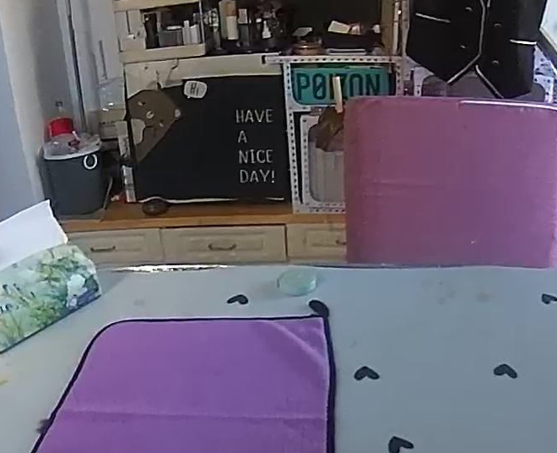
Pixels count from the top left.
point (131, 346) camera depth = 72.9 cm
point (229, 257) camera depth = 246.9 cm
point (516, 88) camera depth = 205.6 cm
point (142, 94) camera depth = 234.6 cm
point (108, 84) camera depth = 274.1 cm
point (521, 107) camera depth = 195.7 cm
